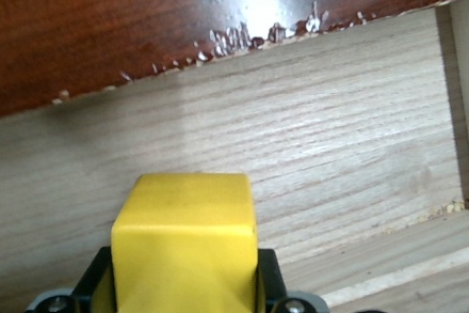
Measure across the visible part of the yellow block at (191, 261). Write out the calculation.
Physical size ≈ 4.8 cm
Edges: (113, 261), (256, 261)
Size in the image = 256 - 113 = 143 px
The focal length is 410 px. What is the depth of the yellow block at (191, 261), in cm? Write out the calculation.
Depth = focal length · physical size / size in the image = 410 · 4.8 / 143 = 13.8 cm
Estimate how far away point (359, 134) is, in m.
0.25
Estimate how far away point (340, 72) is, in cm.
24.2
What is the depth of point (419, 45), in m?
0.25
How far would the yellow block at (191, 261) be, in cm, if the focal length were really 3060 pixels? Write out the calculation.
Depth = focal length · physical size / size in the image = 3060 · 4.8 / 143 = 102.7 cm
